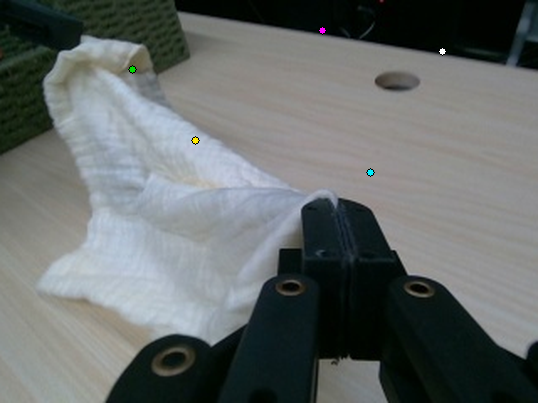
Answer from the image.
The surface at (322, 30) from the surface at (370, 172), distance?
about 51.9 in
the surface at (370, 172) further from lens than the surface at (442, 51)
no
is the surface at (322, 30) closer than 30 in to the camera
no
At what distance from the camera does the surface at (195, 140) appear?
about 9.1 in
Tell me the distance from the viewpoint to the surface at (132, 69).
about 10.6 in
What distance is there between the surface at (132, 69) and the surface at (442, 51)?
about 55.9 in
